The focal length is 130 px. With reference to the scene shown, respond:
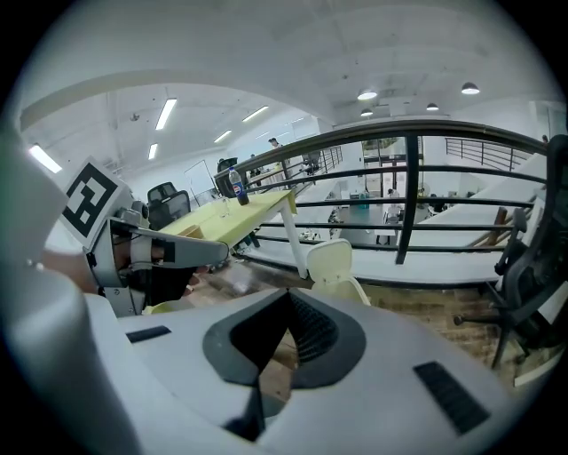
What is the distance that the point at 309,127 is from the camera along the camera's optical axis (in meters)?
4.416

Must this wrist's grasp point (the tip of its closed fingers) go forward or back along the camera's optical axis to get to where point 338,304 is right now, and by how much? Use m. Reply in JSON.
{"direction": "back", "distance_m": 0.030}

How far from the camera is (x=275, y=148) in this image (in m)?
0.817

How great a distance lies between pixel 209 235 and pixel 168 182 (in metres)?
1.241

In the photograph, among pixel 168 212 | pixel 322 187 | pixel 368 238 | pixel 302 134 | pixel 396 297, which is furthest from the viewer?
pixel 302 134

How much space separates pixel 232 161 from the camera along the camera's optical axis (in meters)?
1.559

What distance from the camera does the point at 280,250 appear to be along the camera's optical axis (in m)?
1.409

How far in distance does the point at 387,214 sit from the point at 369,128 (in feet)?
17.265

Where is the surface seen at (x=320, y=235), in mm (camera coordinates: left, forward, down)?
(-987, 3834, 322)

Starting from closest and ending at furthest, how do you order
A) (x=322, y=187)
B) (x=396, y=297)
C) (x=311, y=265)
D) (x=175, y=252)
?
(x=175, y=252) → (x=311, y=265) → (x=396, y=297) → (x=322, y=187)

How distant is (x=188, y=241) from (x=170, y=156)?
6.236 metres

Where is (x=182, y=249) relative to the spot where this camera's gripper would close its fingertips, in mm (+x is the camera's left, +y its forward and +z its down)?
(99, 8, -27)

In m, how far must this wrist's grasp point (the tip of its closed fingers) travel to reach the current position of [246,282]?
1.324

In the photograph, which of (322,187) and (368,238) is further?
(368,238)

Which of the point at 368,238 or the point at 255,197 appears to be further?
the point at 368,238

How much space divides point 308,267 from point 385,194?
6.938 meters

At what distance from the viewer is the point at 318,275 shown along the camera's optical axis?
56.6 centimetres

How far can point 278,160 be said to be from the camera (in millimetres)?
867

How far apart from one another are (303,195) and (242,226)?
8.518 feet

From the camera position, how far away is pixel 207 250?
0.136m

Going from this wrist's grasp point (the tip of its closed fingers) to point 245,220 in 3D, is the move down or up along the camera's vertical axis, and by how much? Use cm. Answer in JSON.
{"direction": "up", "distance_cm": 6.7}

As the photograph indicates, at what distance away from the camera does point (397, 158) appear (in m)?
4.671

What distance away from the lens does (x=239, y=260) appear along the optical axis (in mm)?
1588

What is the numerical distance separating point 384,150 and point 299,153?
681.0 centimetres

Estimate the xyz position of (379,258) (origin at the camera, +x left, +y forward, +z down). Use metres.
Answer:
(-0.727, 0.916, 0.269)

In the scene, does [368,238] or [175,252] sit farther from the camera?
[368,238]

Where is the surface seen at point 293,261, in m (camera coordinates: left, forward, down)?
(-0.058, 1.211, 0.349)
